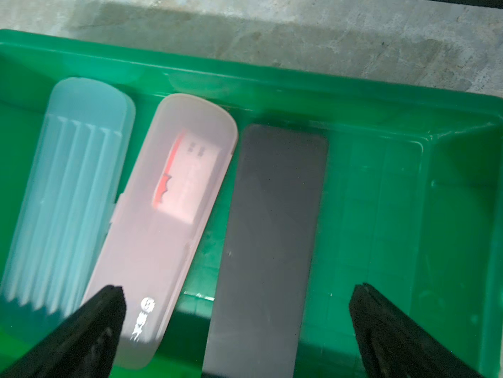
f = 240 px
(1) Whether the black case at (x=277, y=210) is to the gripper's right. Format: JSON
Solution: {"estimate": true}
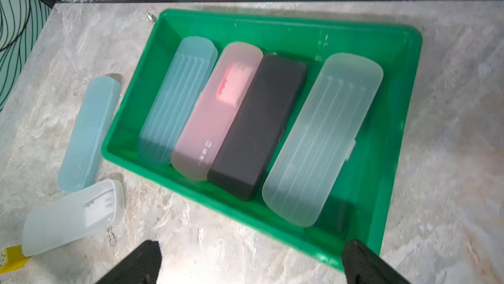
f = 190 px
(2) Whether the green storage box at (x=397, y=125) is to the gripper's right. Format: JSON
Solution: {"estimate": true}
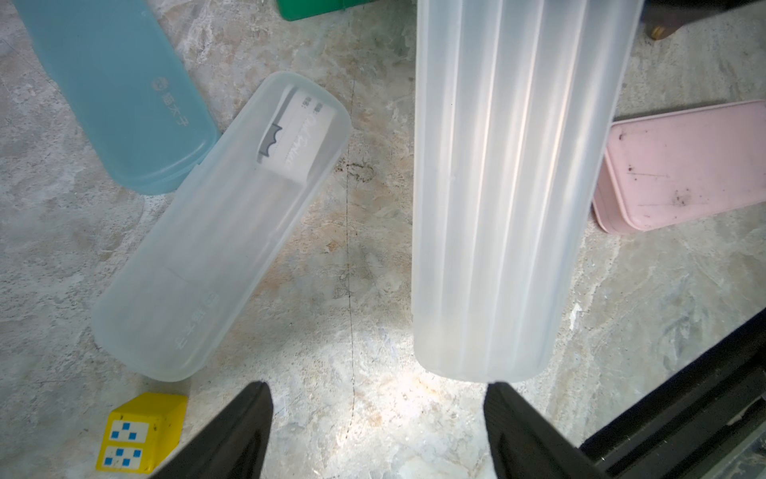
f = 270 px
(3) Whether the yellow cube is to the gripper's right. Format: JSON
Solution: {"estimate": false}
